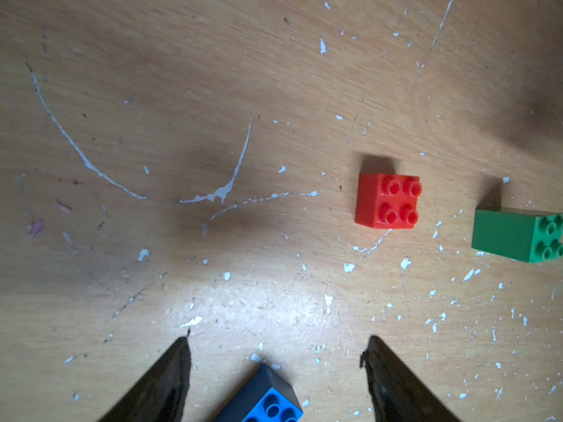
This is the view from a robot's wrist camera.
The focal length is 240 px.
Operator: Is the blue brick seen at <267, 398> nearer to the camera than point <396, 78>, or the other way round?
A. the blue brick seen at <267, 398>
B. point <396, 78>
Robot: A
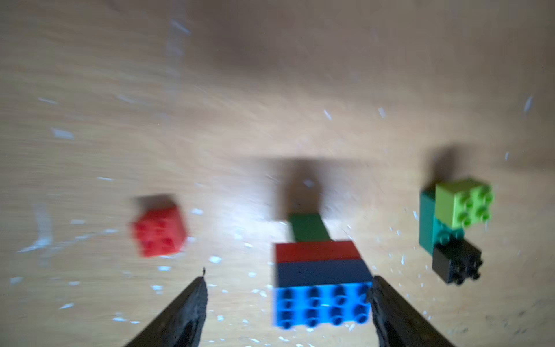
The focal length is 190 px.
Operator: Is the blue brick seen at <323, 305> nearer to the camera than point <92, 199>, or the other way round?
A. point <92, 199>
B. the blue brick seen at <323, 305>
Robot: B
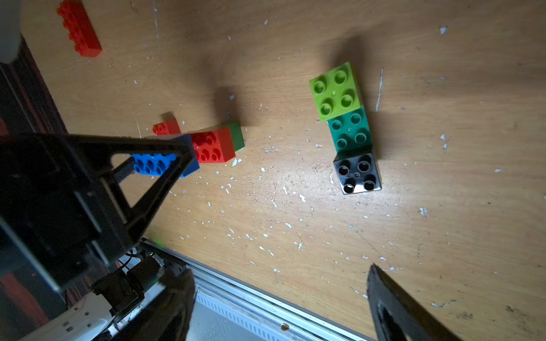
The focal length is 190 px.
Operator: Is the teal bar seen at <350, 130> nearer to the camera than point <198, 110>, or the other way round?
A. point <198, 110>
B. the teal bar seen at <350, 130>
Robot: B
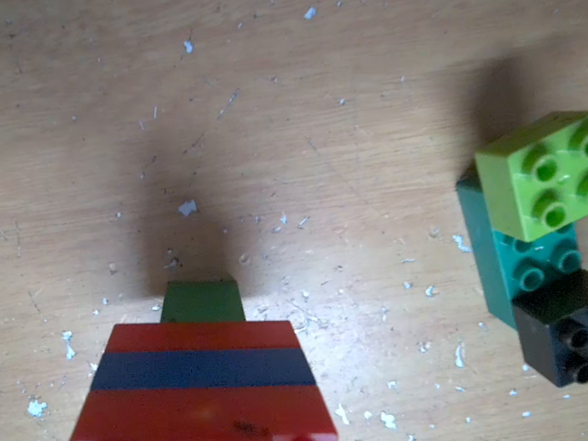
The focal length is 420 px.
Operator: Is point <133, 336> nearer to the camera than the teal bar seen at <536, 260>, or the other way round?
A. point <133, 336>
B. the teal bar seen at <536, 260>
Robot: A
